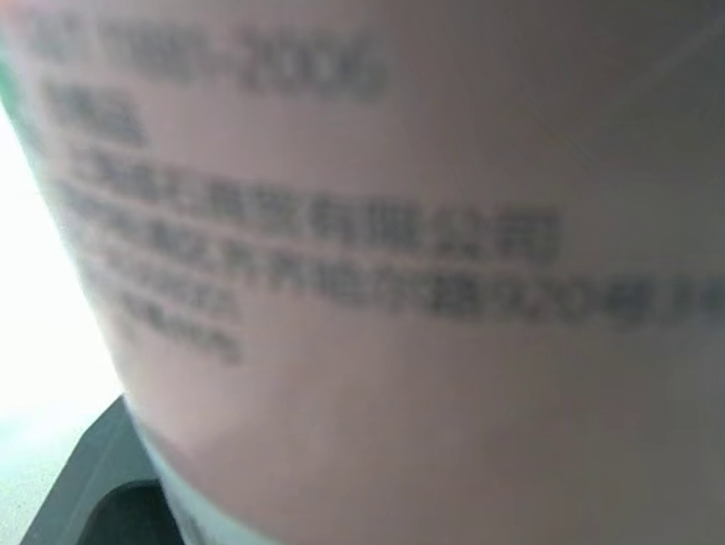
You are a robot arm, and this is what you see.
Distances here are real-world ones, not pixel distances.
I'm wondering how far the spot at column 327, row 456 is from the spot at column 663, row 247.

~3.2 centimetres

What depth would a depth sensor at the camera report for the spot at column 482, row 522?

~5.2 centimetres

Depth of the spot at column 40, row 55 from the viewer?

~5.0 centimetres

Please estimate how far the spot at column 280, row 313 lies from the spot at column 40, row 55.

~2.8 centimetres

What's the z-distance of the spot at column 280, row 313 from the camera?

~4.8 centimetres

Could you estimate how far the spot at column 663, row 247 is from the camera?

~4.1 centimetres

